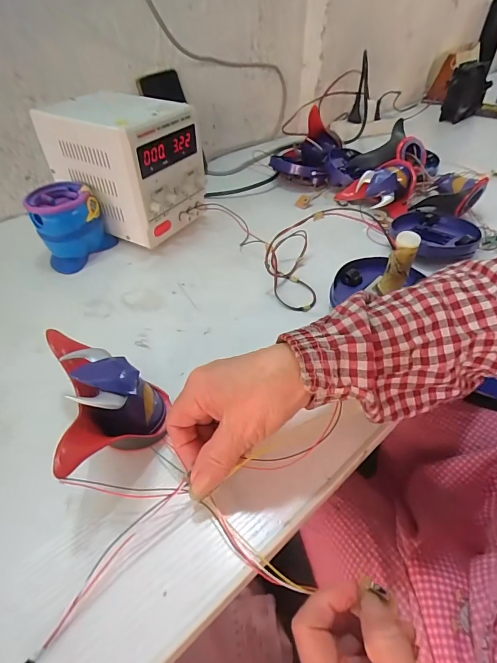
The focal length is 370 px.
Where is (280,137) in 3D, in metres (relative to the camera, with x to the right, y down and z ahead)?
(0.073, -0.438, 0.826)

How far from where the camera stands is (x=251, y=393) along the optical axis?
9.00 inches

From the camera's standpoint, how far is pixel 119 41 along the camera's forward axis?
0.522 meters

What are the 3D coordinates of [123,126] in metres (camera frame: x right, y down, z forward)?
(-0.134, -0.221, 0.395)

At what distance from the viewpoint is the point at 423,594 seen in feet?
1.118

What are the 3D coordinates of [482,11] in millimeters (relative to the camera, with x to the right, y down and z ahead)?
(690, -943, 1078)

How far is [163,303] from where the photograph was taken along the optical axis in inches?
16.80

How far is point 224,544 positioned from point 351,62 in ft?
3.454

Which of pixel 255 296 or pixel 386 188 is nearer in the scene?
pixel 255 296

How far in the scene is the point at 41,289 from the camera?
44.0cm

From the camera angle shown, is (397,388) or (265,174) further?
(265,174)

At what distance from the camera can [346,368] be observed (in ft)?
0.763

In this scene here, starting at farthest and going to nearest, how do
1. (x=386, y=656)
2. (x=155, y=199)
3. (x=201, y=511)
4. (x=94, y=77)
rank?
(x=94, y=77)
(x=155, y=199)
(x=201, y=511)
(x=386, y=656)

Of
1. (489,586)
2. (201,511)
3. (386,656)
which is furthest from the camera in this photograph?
(489,586)

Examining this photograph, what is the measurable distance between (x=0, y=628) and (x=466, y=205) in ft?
2.255

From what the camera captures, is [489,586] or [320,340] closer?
[320,340]

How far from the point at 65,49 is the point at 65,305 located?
373 mm

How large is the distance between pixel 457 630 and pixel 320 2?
918mm

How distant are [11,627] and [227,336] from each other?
26.9 cm

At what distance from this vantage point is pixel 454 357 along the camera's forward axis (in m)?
0.243

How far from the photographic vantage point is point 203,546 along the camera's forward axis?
245mm

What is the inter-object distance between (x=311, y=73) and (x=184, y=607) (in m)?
0.932

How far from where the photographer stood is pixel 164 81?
0.588 metres
